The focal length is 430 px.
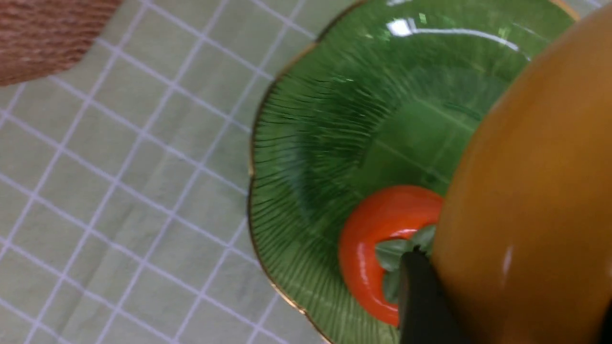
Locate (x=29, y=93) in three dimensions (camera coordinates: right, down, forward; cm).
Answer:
(-21.1, -6.3, 32.1)

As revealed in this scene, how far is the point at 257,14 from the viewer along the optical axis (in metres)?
0.317

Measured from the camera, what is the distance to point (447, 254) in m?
0.097

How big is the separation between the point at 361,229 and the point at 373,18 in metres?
0.134

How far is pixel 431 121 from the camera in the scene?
1.023 ft

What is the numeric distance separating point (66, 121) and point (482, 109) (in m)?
0.302

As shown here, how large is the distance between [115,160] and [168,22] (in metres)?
0.109

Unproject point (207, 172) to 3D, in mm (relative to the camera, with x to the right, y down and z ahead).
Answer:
(-79, -5, 319)

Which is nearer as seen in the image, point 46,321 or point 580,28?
point 580,28

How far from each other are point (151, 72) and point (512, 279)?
0.983ft

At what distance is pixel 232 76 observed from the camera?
1.042 feet

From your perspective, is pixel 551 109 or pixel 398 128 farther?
pixel 398 128

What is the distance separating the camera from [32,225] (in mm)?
324

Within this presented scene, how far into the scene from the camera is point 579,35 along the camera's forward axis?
0.090 meters

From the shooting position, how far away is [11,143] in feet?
1.061

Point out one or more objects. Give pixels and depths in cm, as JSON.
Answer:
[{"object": "banana", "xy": [526, 190], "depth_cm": 8.6}]

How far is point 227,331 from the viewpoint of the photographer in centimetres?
32.1
